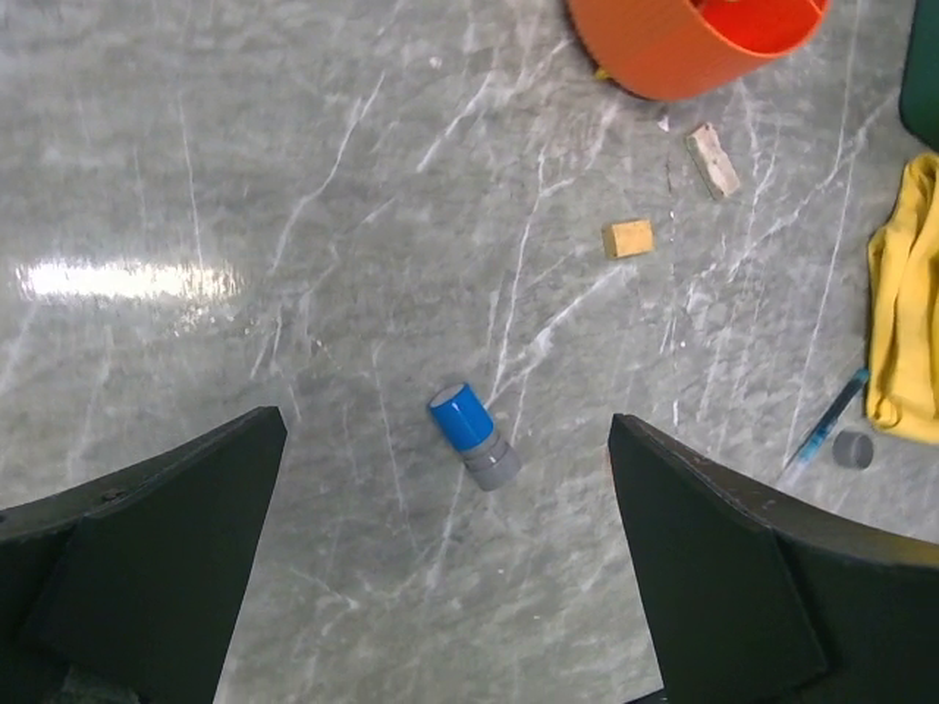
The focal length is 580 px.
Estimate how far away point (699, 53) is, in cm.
32.1
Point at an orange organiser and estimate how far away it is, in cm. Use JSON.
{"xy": [666, 50], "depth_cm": 32.7}
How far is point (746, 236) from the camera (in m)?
0.449
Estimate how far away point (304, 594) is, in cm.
31.2
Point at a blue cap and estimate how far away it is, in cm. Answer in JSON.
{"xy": [464, 421], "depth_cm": 32.0}
